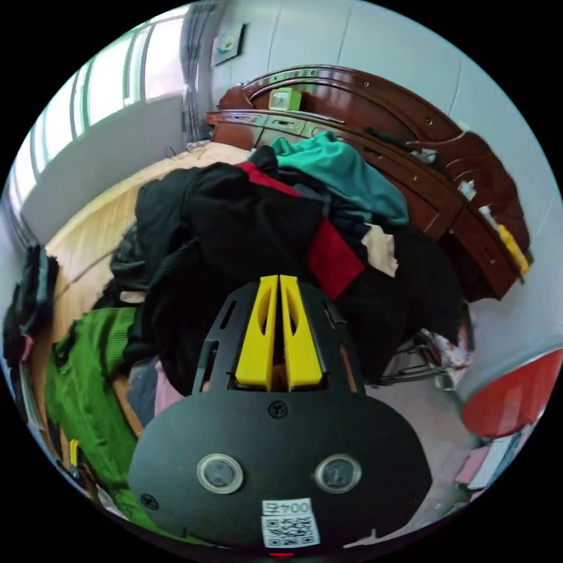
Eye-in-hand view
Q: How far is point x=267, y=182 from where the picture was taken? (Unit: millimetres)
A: 375 millimetres
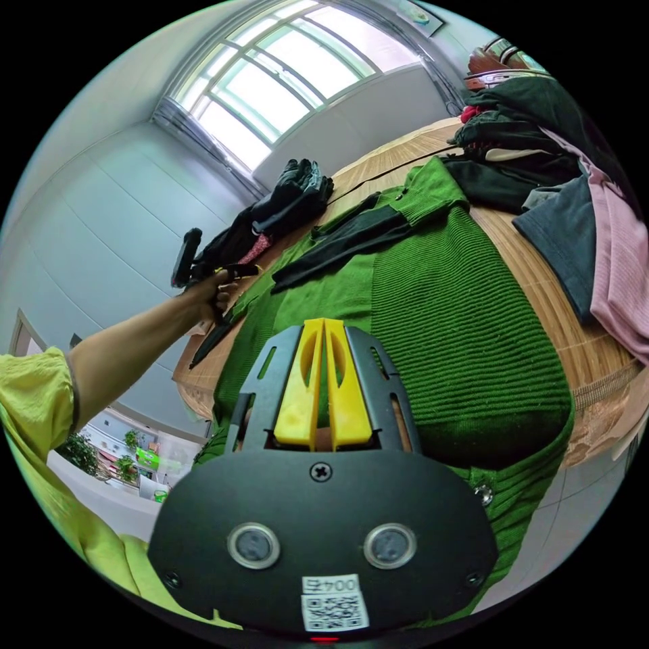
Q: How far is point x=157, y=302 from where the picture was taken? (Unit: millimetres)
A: 1440 millimetres
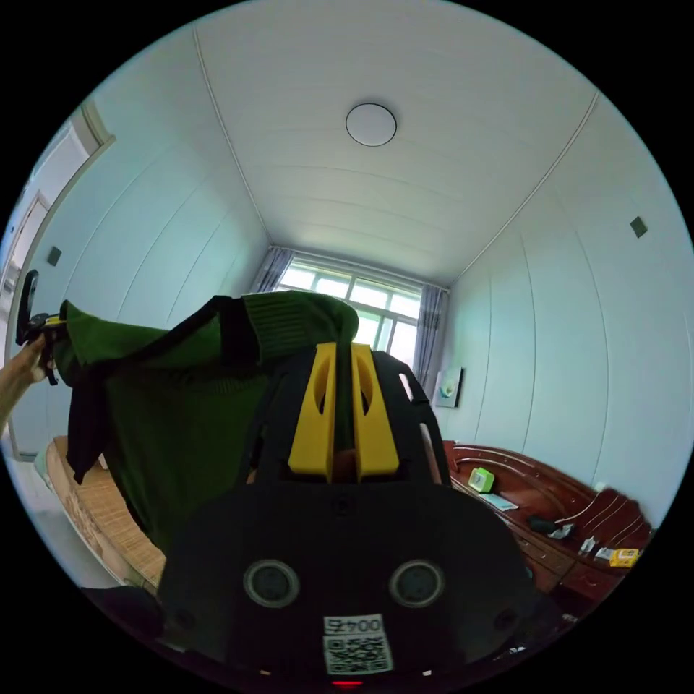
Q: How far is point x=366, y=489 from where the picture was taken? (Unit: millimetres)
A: 49 millimetres
